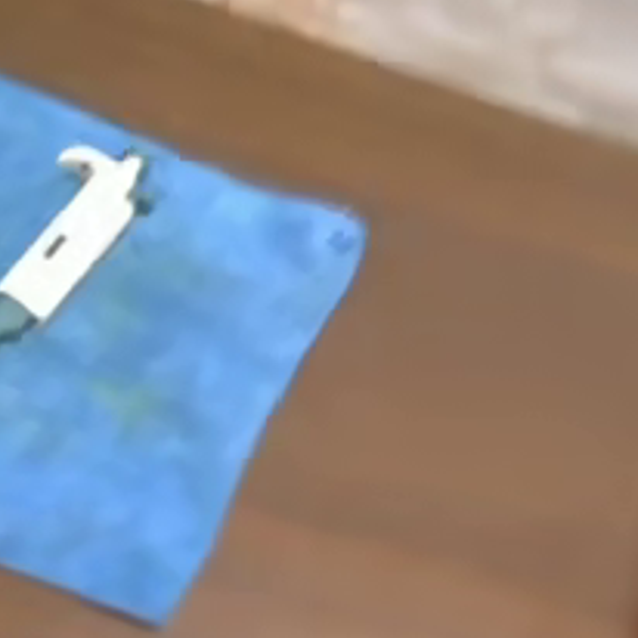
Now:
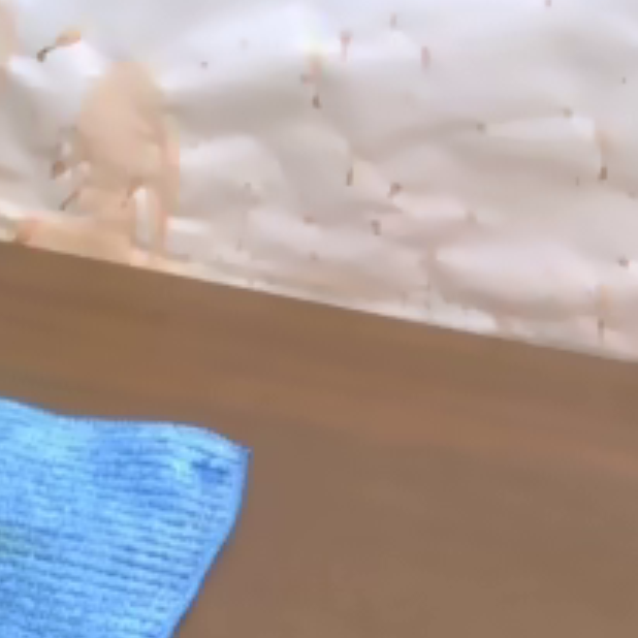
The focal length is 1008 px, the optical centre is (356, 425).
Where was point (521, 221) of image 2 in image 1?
[621, 43]
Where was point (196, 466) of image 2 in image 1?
[330, 240]
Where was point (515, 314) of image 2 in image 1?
[603, 113]
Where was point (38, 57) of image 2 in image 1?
out of view
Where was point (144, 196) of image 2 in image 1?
out of view
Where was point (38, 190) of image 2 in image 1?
out of view
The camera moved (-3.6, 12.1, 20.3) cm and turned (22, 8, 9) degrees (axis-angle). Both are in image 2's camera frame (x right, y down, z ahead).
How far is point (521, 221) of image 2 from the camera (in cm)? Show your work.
Same point in image 1: (621, 43)
Lens distortion: small
Without the rotation = (621, 43) rotated by (-22, -8, -9) degrees = (433, 427)
Shift in y = 427 - 221 = 206 px
Pixels from centre = 427 - 425 = 2 px
Depth = (focal length * move down - pixels from centre * move ahead) / shift = (1008 * 12.1 - 2 * 20.3) / 206 = (12196.8 - 40.6) / 206 = 12156.2 / 206 = 59.0 cm
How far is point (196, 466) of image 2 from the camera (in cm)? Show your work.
Same point in image 1: (330, 240)
Lens distortion: small
Without the rotation = (330, 240) rotated by (-22, -8, -9) degrees = (188, 649)
Shift in y = 649 - 466 = 183 px
Pixels from centre = 649 - 425 = 224 px
Depth = (focal length * move down - pixels from centre * move ahead) / shift = (1008 * 12.1 - 224 * 20.3) / 183 = (12196.8 - 4547.2) / 183 = 7649.6 / 183 = 41.8 cm
